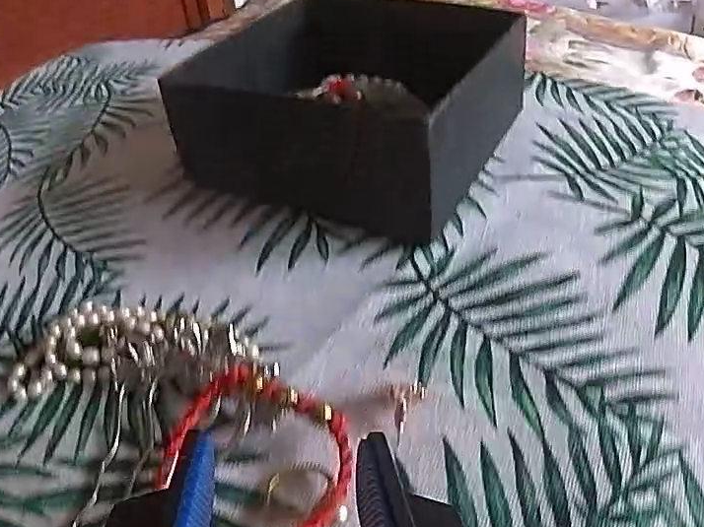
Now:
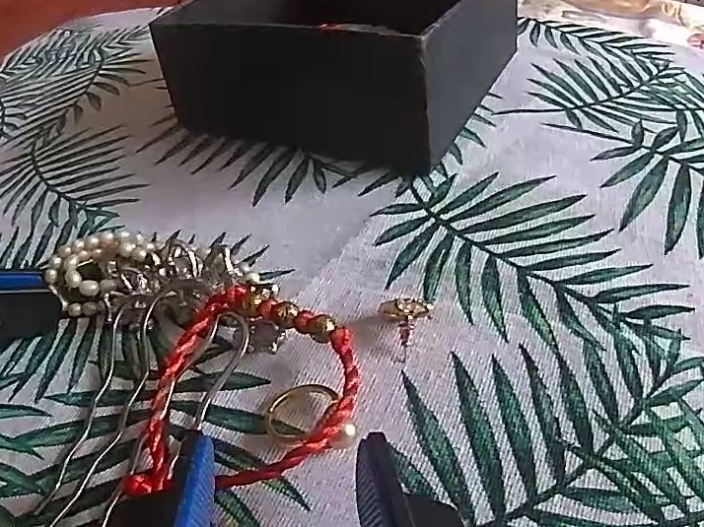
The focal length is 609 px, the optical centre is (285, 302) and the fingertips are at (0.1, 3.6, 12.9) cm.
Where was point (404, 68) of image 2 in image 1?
[411, 145]
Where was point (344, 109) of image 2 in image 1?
[350, 180]
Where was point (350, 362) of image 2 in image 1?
[346, 446]
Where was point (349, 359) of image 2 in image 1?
[345, 443]
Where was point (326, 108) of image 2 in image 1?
[333, 178]
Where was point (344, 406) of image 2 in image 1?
[339, 491]
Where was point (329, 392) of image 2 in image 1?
[325, 475]
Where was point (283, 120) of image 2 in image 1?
[289, 185]
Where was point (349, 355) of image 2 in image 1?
[345, 440]
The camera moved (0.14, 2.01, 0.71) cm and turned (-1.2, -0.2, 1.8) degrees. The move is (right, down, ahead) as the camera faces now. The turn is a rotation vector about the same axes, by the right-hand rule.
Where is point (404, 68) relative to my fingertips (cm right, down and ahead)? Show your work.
In image 1: (411, 145)
Lens distortion: too large to triangulate
Estimated depth ≈ 19.0 cm
Right of the camera ≈ 4.0 cm
Down from the camera ≈ -7.8 cm
Offset = (right, down, depth) − fingertips = (4.0, -7.8, 19.0) − (0.1, 3.6, 12.9) = (3.9, -11.4, 6.1) cm
If I closed now, would that point be between the fingertips? no
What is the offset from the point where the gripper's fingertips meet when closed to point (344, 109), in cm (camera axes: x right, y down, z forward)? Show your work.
In image 1: (350, 180)
Lens distortion: too large to triangulate
Estimated depth ≈ 21.8 cm
Right of the camera ≈ 2.2 cm
Down from the camera ≈ -7.2 cm
Offset = (right, down, depth) − fingertips = (2.2, -7.2, 21.8) − (0.1, 3.6, 12.9) = (2.1, -10.8, 8.9) cm
If I closed now, would that point be between the fingertips? no
